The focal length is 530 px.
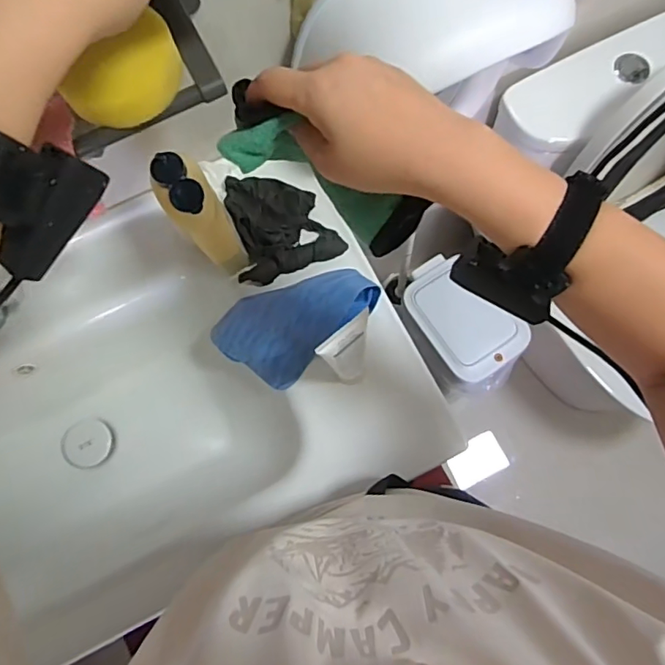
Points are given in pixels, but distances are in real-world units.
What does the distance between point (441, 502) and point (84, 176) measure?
0.344 metres

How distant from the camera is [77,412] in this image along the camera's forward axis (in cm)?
77.2

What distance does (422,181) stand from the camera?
299 mm

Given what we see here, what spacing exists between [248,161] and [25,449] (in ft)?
2.001

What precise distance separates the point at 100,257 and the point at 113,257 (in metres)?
0.017

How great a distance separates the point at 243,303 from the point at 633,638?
524 millimetres

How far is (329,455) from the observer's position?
24.87 inches

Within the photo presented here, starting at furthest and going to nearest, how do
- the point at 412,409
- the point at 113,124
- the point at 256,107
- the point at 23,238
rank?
the point at 412,409, the point at 113,124, the point at 256,107, the point at 23,238

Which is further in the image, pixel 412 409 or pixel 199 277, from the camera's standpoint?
pixel 199 277

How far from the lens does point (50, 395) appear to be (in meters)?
0.752

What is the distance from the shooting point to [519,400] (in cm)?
155.4

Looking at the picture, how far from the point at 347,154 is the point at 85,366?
1.962 feet

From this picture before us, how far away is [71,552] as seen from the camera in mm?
773

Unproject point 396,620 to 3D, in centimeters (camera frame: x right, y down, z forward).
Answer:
(3.2, 14.4, 26.2)

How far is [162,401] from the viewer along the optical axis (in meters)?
0.791

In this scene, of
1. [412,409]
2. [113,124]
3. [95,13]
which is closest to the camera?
[95,13]

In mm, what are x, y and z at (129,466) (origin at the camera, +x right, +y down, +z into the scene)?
(-301, 199, 795)

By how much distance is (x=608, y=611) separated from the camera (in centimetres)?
23.0

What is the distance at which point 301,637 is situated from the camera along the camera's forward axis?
243mm

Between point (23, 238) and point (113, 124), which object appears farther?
point (113, 124)

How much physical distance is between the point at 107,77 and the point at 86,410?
49.8 centimetres

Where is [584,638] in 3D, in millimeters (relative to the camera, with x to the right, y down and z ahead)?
(109, 132, 224)

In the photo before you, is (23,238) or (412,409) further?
(412,409)
